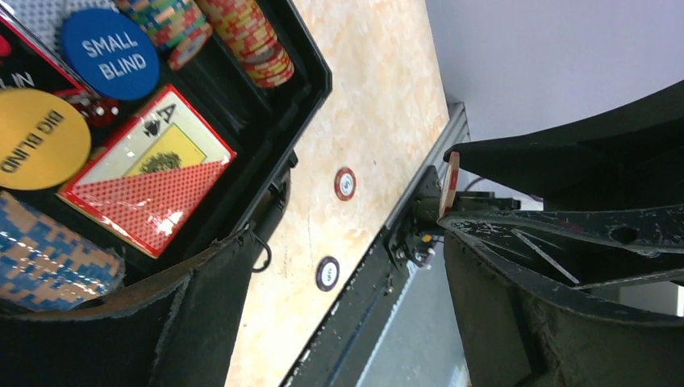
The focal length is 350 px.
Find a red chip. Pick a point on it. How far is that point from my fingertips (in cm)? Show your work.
Where the fingertips would meet: pixel (347, 238), depth ≈ 14.9 cm
Red chip: pixel (345, 179), depth ≈ 42.2 cm
Ahead = object depth - fingertip depth = 42.2 - 14.9 = 27.3 cm
Right of the fingertips ≈ -0.3 cm
Down from the fingertips ≈ -3.6 cm
Straight-line distance = sqrt(ahead^2 + right^2 + down^2) = sqrt(27.3^2 + (-0.3)^2 + (-3.6)^2) = 27.5 cm
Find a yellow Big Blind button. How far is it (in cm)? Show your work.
Location: (46, 133)
Edge pixels: (45, 93), (45, 188)
Span in pixels = 188 - 93 = 95 px
True span ≈ 4.6 cm
Depth = focal length * true span / span in pixels = 350 * 4.6 / 95 = 16.9 cm
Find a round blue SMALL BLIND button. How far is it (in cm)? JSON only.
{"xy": [110, 54], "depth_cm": 18.8}
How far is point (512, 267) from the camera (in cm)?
10.0
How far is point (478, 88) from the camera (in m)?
0.710
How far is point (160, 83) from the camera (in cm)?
21.6
